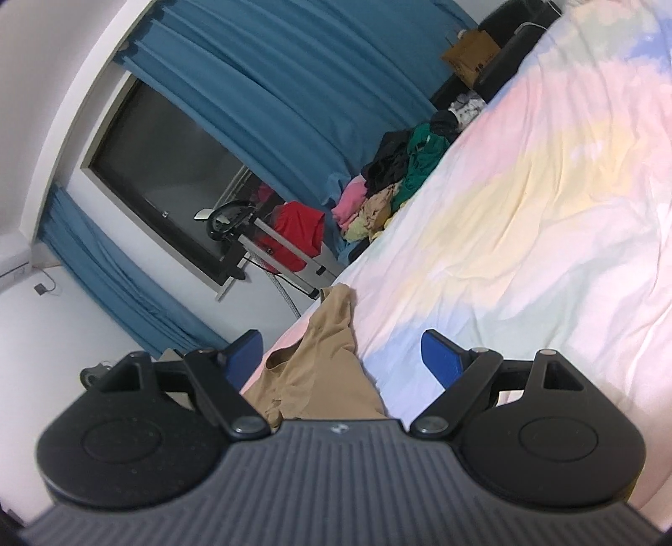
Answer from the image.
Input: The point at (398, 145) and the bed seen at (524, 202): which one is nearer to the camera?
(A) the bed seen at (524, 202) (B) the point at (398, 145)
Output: A
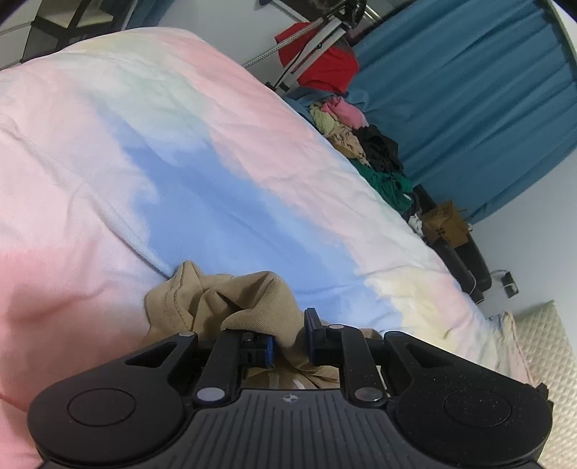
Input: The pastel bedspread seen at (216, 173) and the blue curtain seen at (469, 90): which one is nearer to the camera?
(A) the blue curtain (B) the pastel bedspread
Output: B
